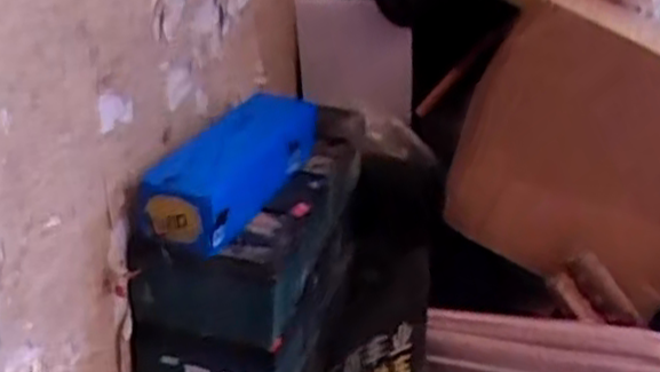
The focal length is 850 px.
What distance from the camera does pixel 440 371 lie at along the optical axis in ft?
3.51

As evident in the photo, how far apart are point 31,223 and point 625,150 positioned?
731 mm

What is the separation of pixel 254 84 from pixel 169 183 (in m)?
0.42

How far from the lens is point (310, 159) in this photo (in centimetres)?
103.5

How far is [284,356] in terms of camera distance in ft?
3.22

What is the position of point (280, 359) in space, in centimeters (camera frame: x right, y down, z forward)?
(-5.6, 19.7, 98.0)

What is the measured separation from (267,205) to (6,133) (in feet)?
1.15

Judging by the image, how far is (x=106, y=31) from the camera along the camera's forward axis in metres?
0.79

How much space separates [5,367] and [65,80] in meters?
0.24

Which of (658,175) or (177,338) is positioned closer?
(177,338)

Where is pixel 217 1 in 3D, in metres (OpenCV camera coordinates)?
(-0.143, -0.235, 1.084)

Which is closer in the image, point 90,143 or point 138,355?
point 90,143

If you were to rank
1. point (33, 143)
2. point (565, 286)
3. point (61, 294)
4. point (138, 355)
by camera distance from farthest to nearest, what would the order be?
1. point (565, 286)
2. point (138, 355)
3. point (61, 294)
4. point (33, 143)

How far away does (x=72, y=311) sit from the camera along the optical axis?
2.526ft

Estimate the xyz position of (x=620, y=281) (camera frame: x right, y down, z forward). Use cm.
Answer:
(36.8, 12.0, 108.1)

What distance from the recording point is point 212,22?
1.05 metres

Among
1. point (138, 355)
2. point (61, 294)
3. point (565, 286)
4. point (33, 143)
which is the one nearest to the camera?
point (33, 143)

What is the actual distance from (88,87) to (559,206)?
2.056 ft

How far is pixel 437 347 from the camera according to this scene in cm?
105.4

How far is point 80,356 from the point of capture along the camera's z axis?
78.7 centimetres

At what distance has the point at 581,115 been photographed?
1077mm

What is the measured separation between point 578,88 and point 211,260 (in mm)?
517

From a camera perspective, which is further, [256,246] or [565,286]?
[565,286]
